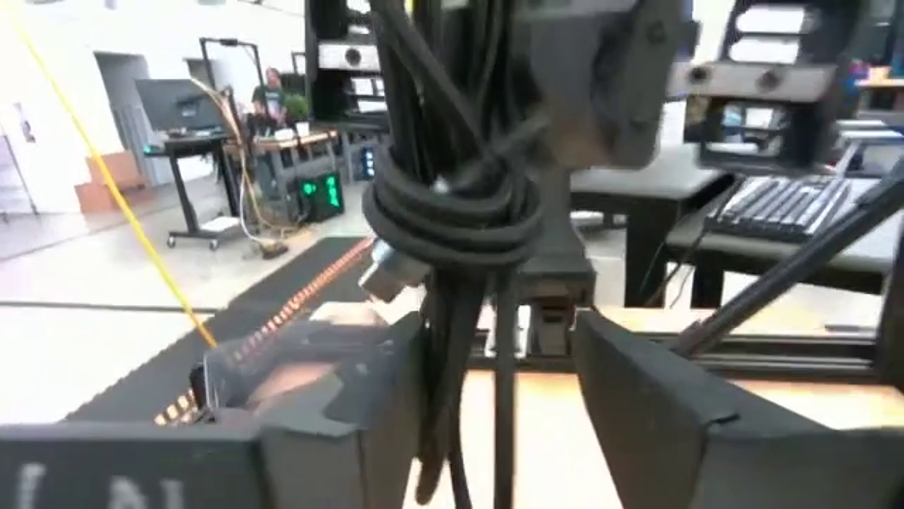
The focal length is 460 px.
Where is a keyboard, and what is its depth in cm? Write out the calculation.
Location: (780, 207)
Edge pixels: (712, 209), (836, 209)
Apparent size = 836 - 712 = 124 px
Real size ≈ 20.4 cm
Distance = focal length * real size / apparent size = 460 * 20.4 / 124 = 75.7 cm
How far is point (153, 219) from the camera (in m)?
4.964
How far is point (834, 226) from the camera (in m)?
0.454
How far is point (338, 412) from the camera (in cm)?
6.2
